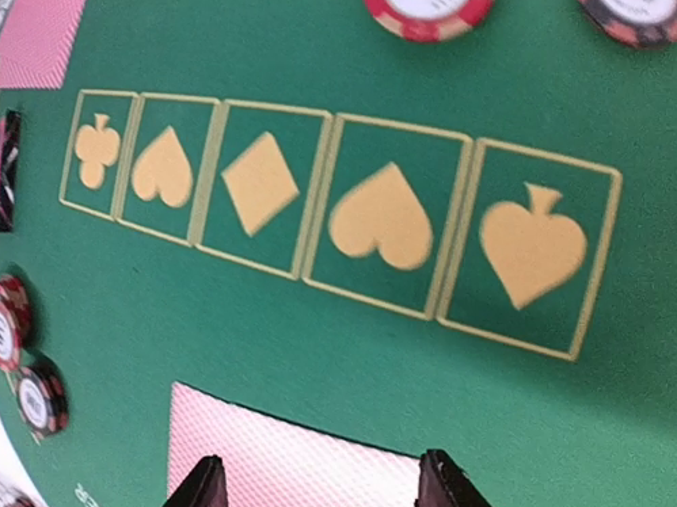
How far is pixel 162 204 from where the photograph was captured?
6.82 inches

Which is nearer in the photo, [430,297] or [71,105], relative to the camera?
[430,297]

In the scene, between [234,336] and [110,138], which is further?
[110,138]

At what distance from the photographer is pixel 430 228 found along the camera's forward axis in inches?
5.37

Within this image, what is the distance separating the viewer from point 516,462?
128 mm

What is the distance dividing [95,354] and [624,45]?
0.239m

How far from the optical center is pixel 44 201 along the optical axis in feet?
0.672

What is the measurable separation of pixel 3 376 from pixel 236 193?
20.8 cm

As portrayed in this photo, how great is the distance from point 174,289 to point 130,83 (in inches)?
3.60

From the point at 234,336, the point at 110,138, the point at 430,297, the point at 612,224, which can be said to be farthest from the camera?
the point at 110,138

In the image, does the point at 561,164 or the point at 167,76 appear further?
the point at 167,76

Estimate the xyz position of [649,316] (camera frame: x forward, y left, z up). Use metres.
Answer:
(0.113, -0.089, -0.018)

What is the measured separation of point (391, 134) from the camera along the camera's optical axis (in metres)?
0.139

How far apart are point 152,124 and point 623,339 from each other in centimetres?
18.4

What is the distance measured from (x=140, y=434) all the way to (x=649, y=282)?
0.203 m

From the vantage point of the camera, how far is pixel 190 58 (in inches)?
6.56

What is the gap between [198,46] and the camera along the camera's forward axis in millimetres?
165

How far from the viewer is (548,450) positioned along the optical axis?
0.124 meters

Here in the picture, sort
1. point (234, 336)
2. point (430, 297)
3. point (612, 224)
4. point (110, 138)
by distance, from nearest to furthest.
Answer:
1. point (612, 224)
2. point (430, 297)
3. point (234, 336)
4. point (110, 138)

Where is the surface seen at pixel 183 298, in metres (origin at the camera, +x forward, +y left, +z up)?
(0.171, 0.059, -0.017)

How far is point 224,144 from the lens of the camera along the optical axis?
162mm

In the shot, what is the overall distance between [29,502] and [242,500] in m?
0.196

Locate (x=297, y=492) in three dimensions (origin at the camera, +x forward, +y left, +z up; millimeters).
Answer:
(156, 14, -88)
